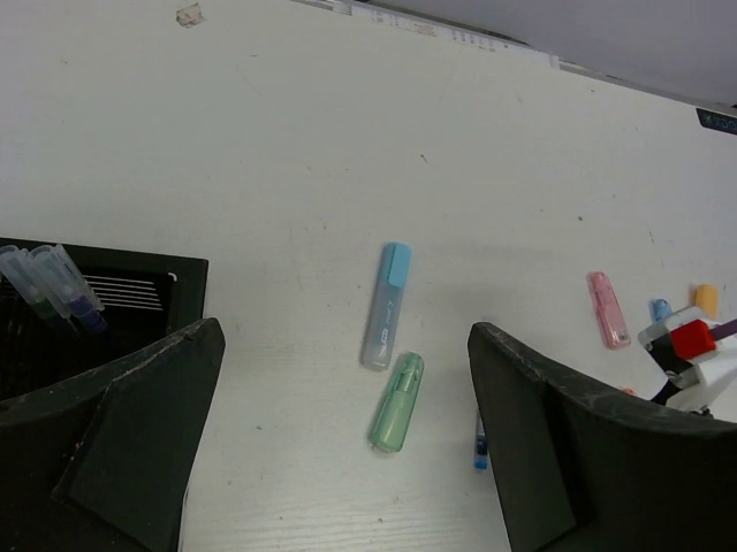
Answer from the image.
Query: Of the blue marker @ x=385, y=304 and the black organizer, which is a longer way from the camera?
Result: The blue marker.
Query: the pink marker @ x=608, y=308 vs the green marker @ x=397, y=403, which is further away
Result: The pink marker.
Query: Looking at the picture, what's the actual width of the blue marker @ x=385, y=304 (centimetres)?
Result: Approx. 2.6 centimetres.
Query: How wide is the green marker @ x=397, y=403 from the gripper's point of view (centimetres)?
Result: Approx. 2.6 centimetres.
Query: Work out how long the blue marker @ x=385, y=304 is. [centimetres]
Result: Approx. 11.7 centimetres.
